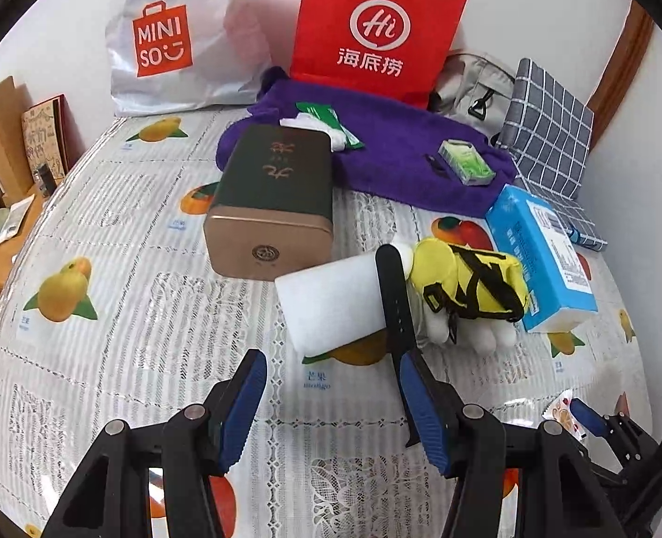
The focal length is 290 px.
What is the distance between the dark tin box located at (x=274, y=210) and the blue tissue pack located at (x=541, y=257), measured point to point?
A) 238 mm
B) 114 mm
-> A) 238 mm
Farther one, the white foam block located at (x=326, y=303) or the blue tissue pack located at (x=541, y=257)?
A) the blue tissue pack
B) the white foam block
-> A) the blue tissue pack
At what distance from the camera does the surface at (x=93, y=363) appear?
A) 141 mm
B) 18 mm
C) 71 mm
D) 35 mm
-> A) 141 mm
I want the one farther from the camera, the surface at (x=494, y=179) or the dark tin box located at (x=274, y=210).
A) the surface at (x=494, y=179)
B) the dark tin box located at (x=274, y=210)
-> A) the surface at (x=494, y=179)
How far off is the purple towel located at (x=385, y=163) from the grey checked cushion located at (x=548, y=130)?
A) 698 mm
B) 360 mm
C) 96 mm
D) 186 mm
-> B) 360 mm
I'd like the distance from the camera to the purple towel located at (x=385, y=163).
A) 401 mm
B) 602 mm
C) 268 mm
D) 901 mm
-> C) 268 mm
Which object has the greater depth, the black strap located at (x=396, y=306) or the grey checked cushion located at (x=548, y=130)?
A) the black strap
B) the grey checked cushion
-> B) the grey checked cushion
